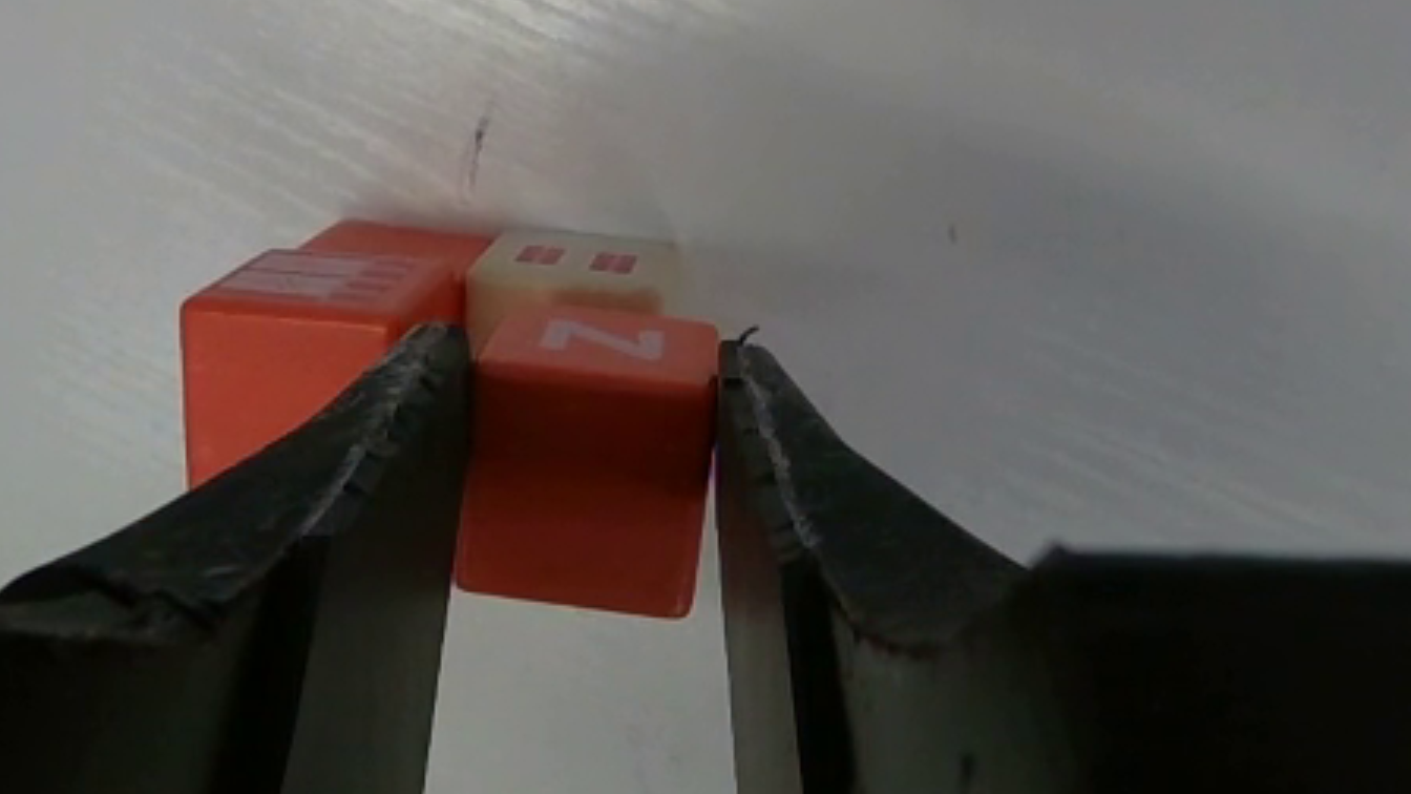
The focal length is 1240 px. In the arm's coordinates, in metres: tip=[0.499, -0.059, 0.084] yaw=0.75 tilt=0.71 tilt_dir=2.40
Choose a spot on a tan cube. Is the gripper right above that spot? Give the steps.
Tan cube: at (536, 269)
Going straight down, the gripper lands at: (589, 364)
Gap right in the image ≈ -0.013 m
Gap up in the image ≈ 0.002 m
Image right, in the arm's axes = (cos(yaw), sin(yaw)) = (cos(0.75), sin(0.75)) = (0.732, 0.682)
Image up, in the arm's axes = (-sin(yaw), cos(yaw)) = (-0.682, 0.732)
Move = gap right * image right + gap up * image up = -0.013 * (0.732, 0.682) + 0.002 * (-0.682, 0.732) = (-0.011, -0.007) m
Target = tip + move = (0.499, -0.059) + (-0.011, -0.007) = (0.488, -0.066) m
Length of the move = sqrt((-0.011)^2 + (-0.007)^2) = 0.013 m
Lined up (within 0.02 m)? 0.013 < 0.02, so yes
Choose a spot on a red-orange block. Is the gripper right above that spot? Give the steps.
Red-orange block: at (593, 401)
Going straight down, the gripper lands at: (589, 364)
Gap right in the image ≈ 0.001 m
Gap up in the image ≈ -0.004 m
Image right, in the arm's axes = (cos(yaw), sin(yaw)) = (cos(0.75), sin(0.75)) = (0.732, 0.682)
Image up, in the arm's axes = (-sin(yaw), cos(yaw)) = (-0.682, 0.732)
Move = gap right * image right + gap up * image up = 0.001 * (0.732, 0.682) + (-0.004) * (-0.682, 0.732) = (0.003, -0.002) m
Target = tip + move = (0.499, -0.059) + (0.003, -0.002) = (0.502, -0.061) m
Length of the move = sqrt(0.003^2 + (-0.002)^2) = 0.004 m
Lined up (within 0.02 m)? 0.004 < 0.02, so yes
